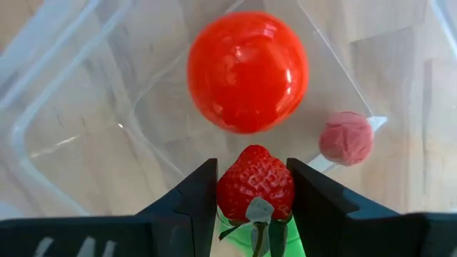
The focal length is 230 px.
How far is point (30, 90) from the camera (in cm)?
12.6
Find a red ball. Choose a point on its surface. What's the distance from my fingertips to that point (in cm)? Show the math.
Where the fingertips would meet: pixel (252, 168), depth ≈ 10.9 cm
Red ball: pixel (247, 71), depth ≈ 8.8 cm
Ahead = object depth - fingertip depth = 8.8 - 10.9 = -2.1 cm
Right of the fingertips ≈ -0.4 cm
Down from the fingertips ≈ -4.0 cm
Total distance = √(ahead² + right² + down²) = √((-2.1)² + (-0.4)² + (-4.0)²) = 4.5 cm
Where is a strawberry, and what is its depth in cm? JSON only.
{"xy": [255, 181], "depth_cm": 8.6}
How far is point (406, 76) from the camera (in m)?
0.136
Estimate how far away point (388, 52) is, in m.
0.131
